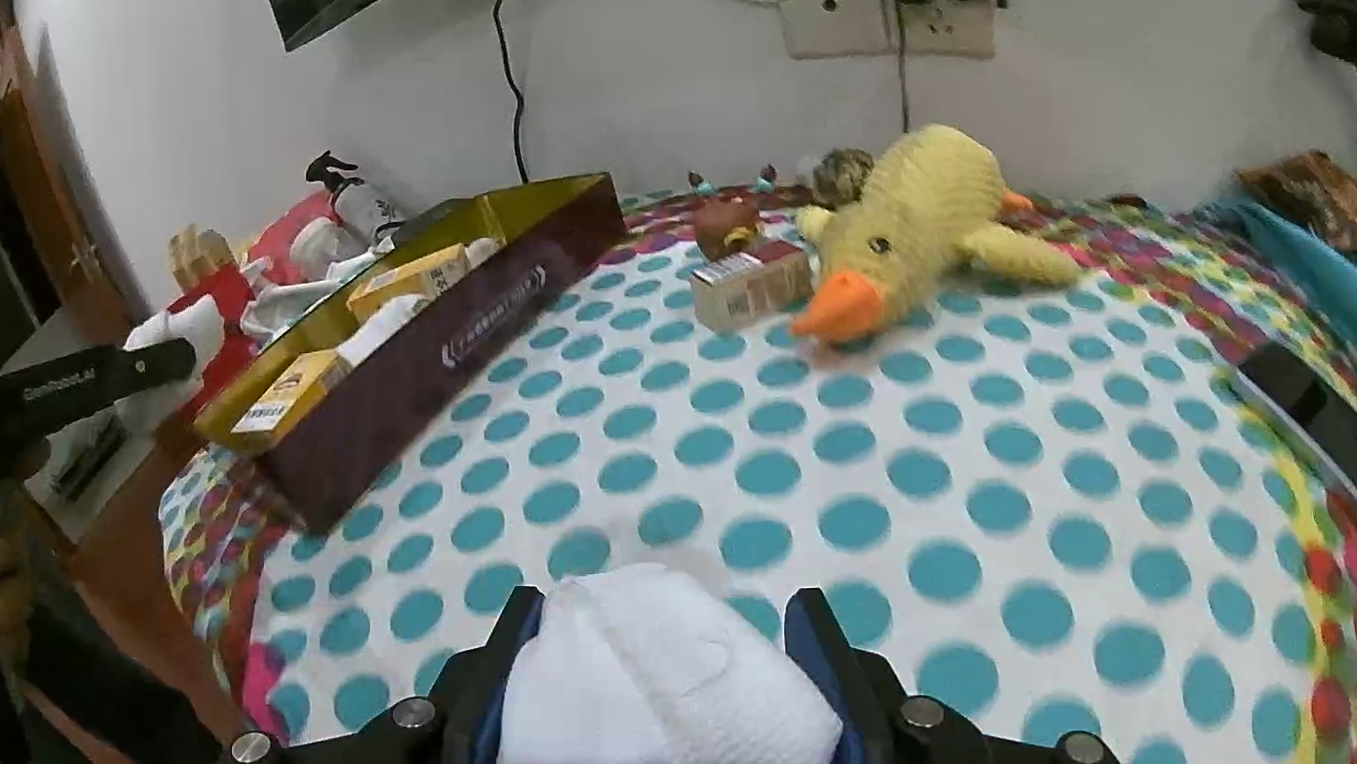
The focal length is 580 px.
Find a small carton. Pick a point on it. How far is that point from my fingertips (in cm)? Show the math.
Where the fingertips would meet: at (671, 613), depth ≈ 12.9 cm
Small carton: at (754, 286), depth ≈ 28.8 cm
Ahead = object depth − fingertip depth = 28.8 − 12.9 = 15.9 cm
Right of the fingertips ≈ 4.4 cm
Down from the fingertips ≈ -12.4 cm
Total distance = √(ahead² + right² + down²) = √(15.9² + 4.4² + (-12.4)²) = 20.6 cm
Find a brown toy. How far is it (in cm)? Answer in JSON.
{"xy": [724, 215], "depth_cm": 34.0}
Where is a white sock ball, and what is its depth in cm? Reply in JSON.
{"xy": [660, 735], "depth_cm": 7.3}
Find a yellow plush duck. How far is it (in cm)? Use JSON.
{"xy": [912, 230], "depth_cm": 23.9}
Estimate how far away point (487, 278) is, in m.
0.32
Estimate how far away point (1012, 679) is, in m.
0.13
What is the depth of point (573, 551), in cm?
20.9
